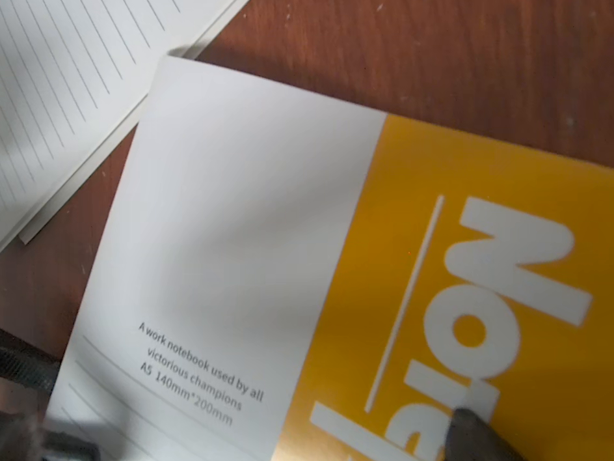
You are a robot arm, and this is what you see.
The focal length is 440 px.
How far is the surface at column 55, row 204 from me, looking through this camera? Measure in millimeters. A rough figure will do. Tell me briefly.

169 millimeters.

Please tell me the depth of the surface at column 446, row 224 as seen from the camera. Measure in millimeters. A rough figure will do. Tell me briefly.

Looks like 102 millimeters.

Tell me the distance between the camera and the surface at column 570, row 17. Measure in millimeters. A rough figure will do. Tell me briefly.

Somewhere near 90 millimeters.

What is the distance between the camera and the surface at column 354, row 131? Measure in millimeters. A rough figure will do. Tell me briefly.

110 millimeters, roughly.

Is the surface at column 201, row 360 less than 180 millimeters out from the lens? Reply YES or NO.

YES

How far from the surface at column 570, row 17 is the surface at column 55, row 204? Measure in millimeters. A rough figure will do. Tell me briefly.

Approximately 177 millimeters.

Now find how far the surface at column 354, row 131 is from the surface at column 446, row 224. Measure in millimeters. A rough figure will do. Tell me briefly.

30 millimeters or so.

